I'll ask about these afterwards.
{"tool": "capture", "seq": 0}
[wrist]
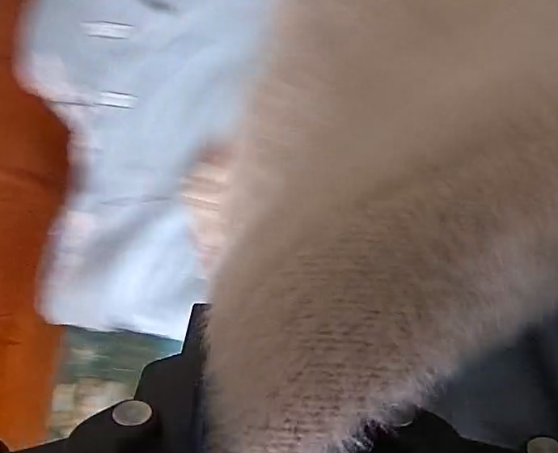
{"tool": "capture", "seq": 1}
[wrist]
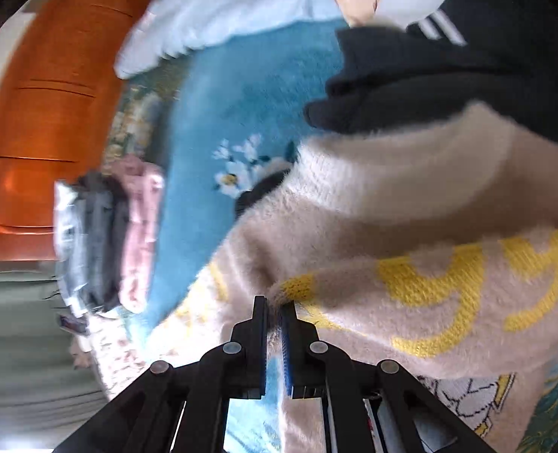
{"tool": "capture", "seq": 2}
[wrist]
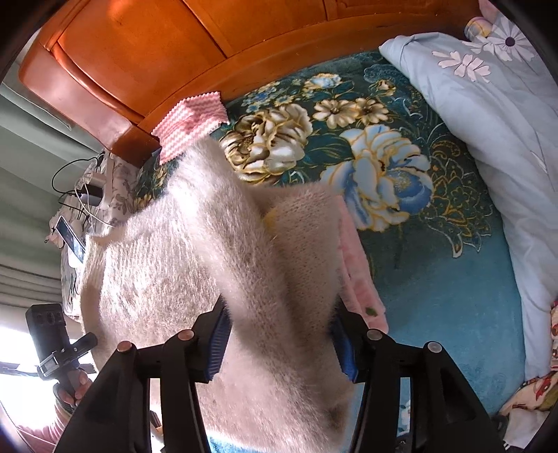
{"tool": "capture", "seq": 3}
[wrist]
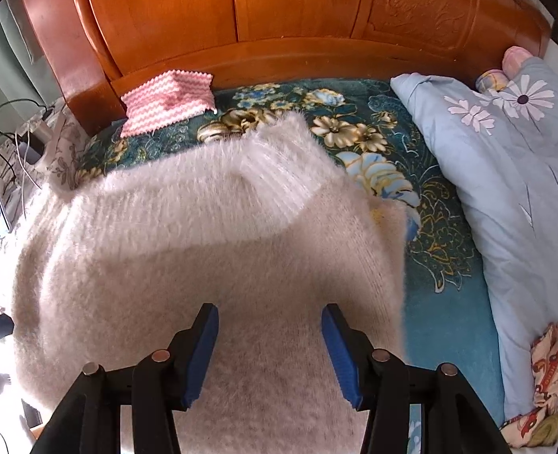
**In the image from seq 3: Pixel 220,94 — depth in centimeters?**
47.6

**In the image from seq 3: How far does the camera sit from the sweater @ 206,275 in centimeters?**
12.5

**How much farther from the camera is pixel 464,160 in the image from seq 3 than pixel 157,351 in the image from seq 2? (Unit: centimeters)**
26.7

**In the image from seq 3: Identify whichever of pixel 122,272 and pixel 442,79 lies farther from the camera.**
pixel 442,79

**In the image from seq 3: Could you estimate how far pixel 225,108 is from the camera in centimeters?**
45.4

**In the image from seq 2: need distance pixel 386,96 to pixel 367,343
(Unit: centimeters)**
44.1

